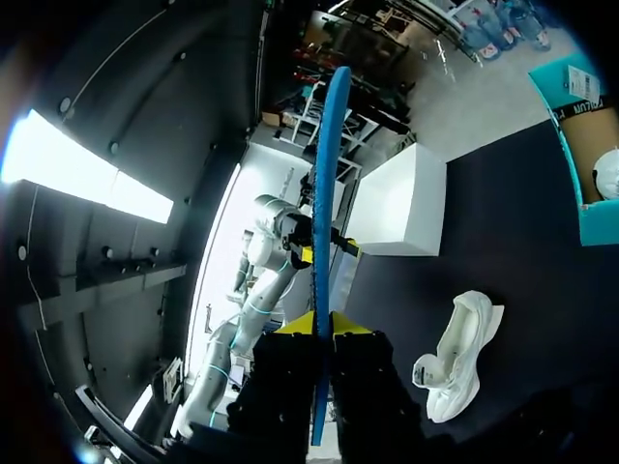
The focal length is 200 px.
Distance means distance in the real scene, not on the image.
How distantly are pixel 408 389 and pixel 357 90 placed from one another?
11.063 ft

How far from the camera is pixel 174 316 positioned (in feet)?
12.59

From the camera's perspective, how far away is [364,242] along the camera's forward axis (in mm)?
646

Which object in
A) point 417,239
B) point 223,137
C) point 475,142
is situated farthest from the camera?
point 223,137

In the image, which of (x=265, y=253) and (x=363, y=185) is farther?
(x=363, y=185)

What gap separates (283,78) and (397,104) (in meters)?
1.86

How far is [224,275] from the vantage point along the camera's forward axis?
4.36 m

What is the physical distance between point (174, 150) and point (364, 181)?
11.859 feet

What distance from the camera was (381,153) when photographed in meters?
2.99

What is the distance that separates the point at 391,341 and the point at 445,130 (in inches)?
80.48

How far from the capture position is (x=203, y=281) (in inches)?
165.91

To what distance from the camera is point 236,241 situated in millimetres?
4461

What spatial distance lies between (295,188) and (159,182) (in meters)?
3.07

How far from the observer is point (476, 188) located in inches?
16.27

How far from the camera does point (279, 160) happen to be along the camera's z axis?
4.74m

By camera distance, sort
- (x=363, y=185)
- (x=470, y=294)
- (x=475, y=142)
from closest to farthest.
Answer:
1. (x=470, y=294)
2. (x=363, y=185)
3. (x=475, y=142)

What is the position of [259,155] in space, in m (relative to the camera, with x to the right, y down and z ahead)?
(-1.628, -2.091, 4.652)

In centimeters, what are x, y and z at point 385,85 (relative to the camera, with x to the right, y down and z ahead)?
(104.0, -259.4, 262.8)

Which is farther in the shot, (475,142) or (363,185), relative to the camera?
(475,142)

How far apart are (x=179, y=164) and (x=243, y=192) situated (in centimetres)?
178.1

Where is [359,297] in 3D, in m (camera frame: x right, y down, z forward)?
(0.149, 0.251, 0.829)

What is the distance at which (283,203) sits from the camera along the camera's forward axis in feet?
1.69

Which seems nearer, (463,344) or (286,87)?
(463,344)
